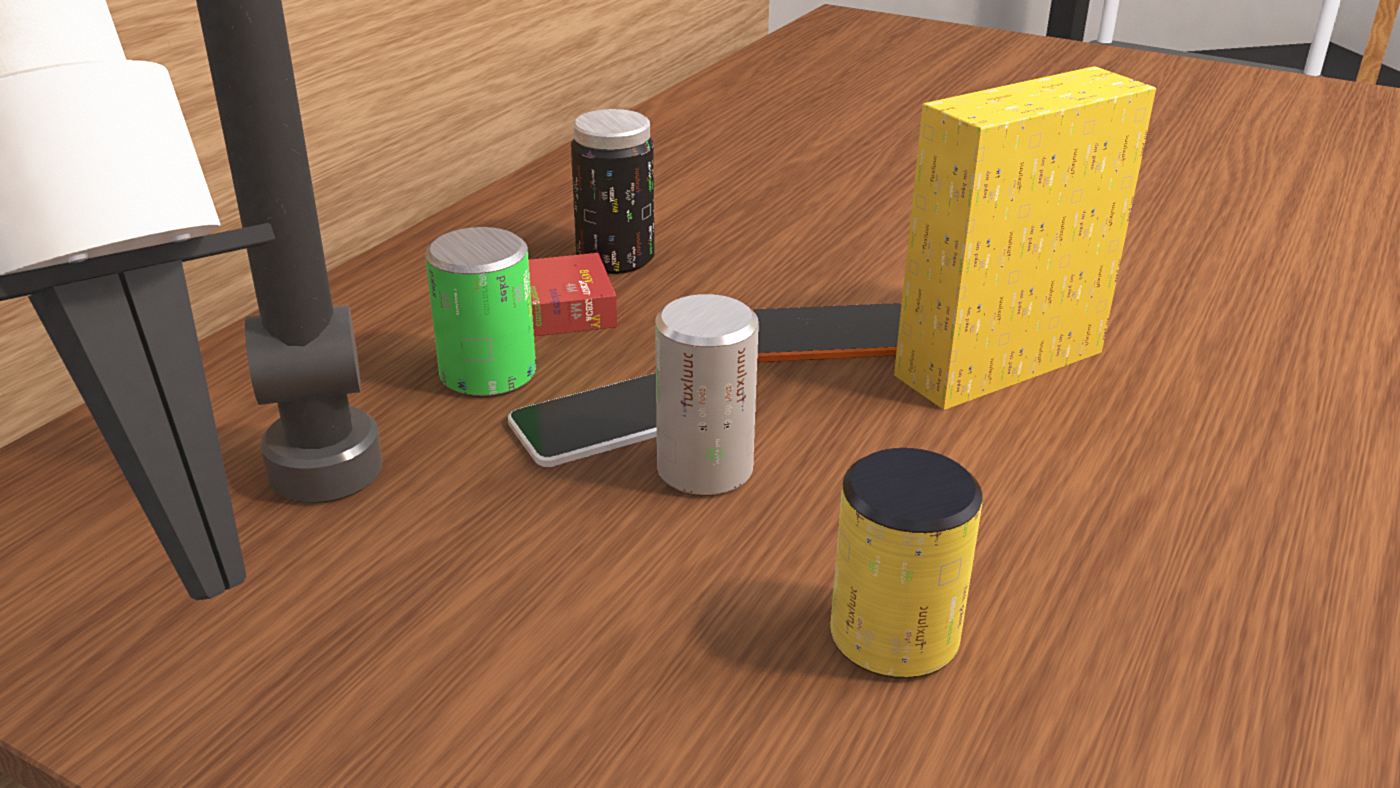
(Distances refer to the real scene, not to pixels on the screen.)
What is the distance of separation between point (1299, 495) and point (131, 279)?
75.1 centimetres

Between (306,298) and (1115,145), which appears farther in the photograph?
(1115,145)

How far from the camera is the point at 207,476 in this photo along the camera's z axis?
37.2 centimetres

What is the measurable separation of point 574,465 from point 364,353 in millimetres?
237

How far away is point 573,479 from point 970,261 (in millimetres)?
314

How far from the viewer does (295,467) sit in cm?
80.3

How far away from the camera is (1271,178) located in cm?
132.1

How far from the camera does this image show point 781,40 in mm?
1744

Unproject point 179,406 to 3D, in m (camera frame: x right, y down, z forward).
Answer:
(-0.154, 0.004, 0.367)

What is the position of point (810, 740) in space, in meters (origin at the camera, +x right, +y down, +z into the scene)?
(0.058, 0.182, 0.651)

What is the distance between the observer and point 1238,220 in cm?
122.7

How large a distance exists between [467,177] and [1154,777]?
40.54 inches

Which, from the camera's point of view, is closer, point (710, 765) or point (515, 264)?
point (710, 765)

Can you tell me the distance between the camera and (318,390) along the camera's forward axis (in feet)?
2.587

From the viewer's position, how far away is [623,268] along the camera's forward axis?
43.58 inches

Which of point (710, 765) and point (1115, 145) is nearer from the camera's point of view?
point (710, 765)

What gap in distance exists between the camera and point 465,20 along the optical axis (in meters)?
1.342
